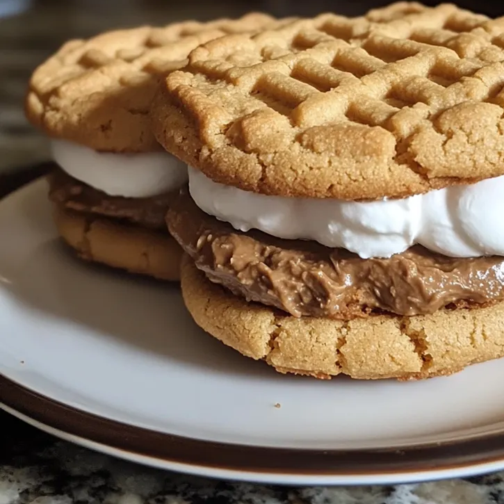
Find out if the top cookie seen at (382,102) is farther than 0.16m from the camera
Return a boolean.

True

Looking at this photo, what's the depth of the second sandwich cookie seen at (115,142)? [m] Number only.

0.268

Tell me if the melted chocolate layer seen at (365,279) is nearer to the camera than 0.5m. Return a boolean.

True

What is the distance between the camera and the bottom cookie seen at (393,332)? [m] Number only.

0.233

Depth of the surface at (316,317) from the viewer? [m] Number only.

0.234

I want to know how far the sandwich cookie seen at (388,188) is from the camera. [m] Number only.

0.223

